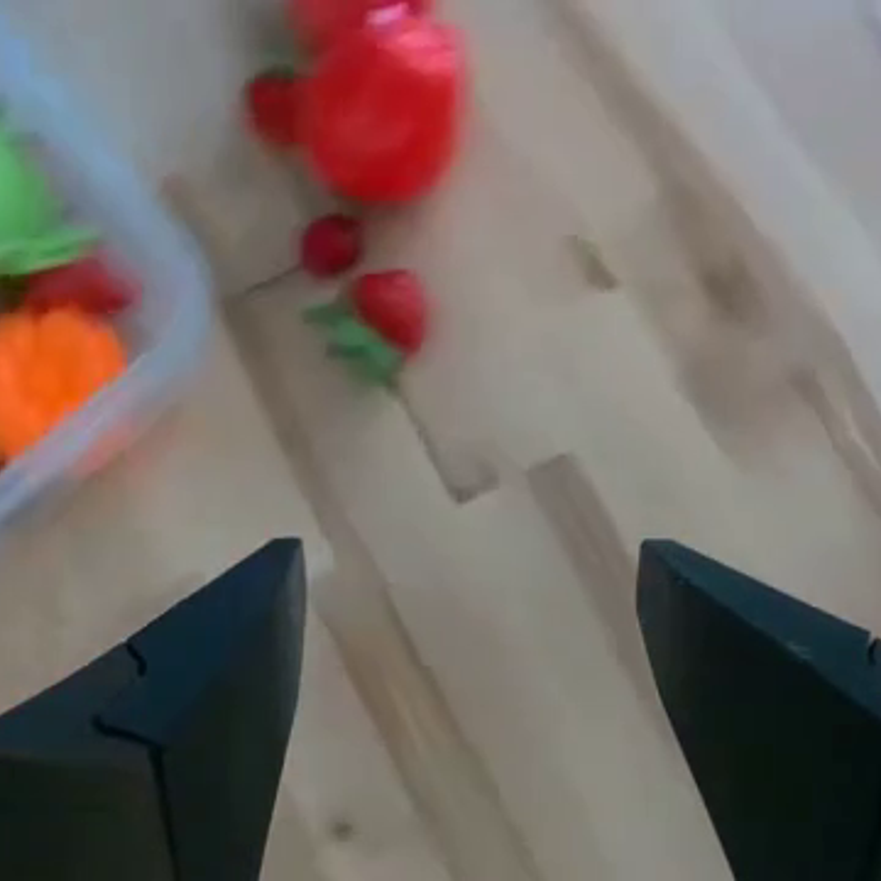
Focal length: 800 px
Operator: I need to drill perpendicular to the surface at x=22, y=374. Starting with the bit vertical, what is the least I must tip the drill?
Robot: approx. 6°
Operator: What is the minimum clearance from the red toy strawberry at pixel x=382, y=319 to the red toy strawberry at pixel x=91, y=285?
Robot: approx. 61mm
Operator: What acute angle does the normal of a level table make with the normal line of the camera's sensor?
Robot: approx. 11°
